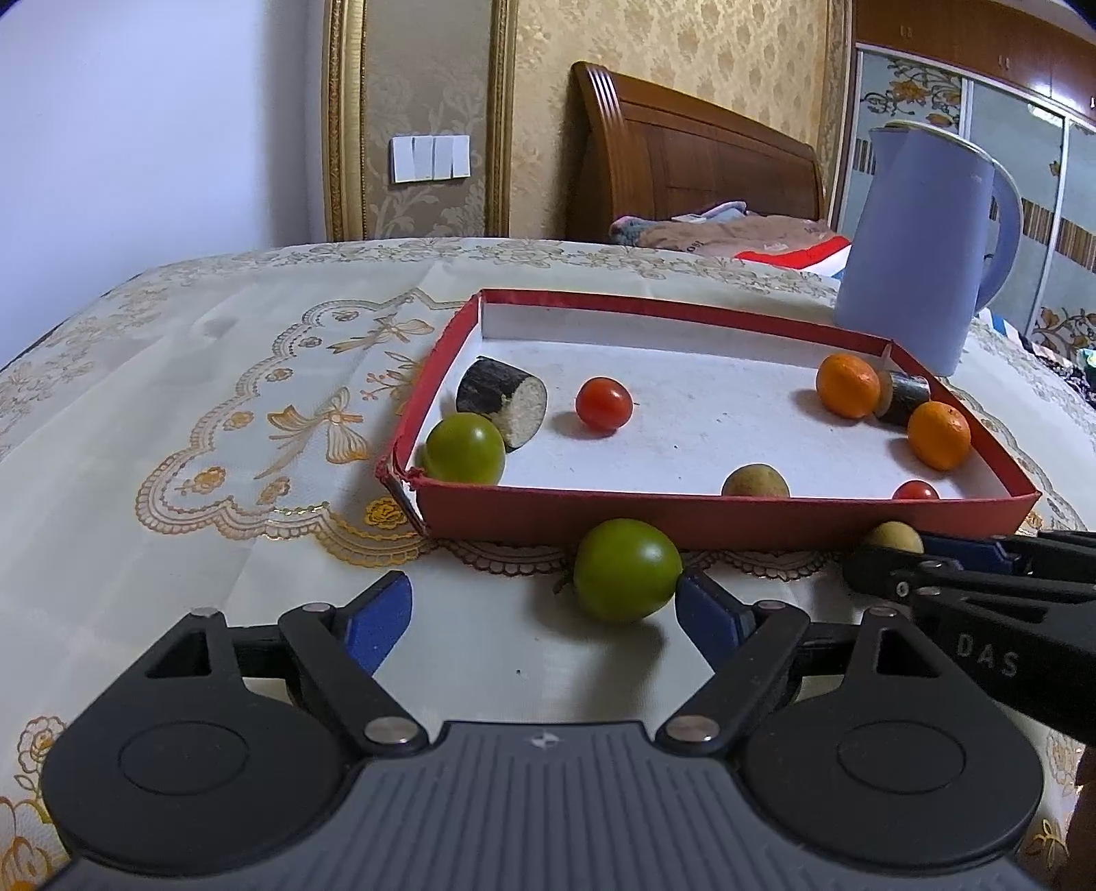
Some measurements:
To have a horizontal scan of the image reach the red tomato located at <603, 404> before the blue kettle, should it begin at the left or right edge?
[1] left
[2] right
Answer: [1]
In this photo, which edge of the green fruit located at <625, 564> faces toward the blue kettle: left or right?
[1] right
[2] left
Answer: [1]
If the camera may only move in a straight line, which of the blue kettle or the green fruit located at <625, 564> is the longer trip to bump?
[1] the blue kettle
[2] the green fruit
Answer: [1]
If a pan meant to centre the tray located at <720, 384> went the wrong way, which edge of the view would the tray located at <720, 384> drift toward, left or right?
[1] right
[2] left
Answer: [1]
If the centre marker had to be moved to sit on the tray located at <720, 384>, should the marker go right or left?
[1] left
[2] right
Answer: [2]
